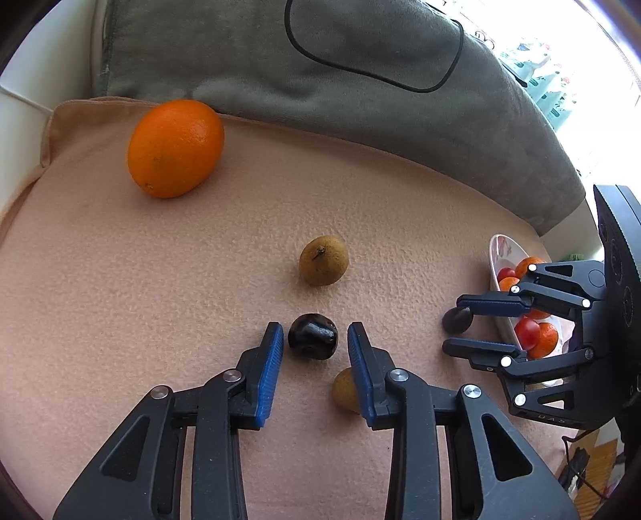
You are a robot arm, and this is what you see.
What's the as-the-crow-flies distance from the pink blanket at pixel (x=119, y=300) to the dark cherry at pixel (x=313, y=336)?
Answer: 10.2 centimetres
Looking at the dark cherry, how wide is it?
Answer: 2.5 centimetres
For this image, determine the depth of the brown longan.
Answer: 12.9 centimetres
